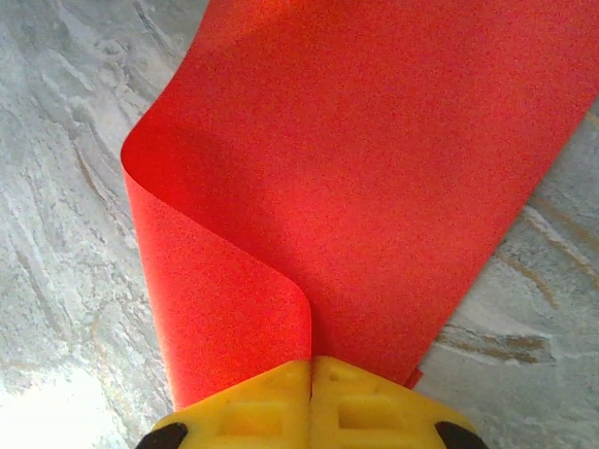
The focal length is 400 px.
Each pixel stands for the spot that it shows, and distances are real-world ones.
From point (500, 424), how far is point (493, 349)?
0.051ft

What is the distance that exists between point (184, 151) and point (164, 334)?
5.5cm

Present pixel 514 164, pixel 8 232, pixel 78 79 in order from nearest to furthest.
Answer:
1. pixel 514 164
2. pixel 78 79
3. pixel 8 232

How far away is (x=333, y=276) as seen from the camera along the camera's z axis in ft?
0.30

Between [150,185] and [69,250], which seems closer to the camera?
[150,185]

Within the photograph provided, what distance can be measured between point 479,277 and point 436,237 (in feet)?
0.04

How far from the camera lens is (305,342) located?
9.7 centimetres

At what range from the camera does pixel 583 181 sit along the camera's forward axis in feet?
0.24

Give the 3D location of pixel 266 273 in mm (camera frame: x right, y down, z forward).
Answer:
(-8, 12, 103)

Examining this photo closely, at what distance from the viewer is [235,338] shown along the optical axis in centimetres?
10.7

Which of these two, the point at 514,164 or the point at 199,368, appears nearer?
the point at 514,164

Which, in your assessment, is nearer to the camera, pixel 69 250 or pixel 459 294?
pixel 459 294

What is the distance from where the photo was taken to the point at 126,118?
134 millimetres

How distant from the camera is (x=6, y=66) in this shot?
0.17 meters

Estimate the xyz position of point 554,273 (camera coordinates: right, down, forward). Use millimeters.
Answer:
(48, 9, 75)

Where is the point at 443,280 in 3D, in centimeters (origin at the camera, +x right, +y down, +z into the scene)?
(3.0, 1.2, 8.3)

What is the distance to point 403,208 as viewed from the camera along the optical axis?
3.35 inches

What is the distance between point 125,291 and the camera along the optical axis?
13.7 cm

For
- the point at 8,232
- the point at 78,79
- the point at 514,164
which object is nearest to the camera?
the point at 514,164

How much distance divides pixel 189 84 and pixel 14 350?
0.478 ft

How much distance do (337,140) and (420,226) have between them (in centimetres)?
2.7

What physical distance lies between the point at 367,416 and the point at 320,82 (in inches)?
2.83

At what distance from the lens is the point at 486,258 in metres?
0.08
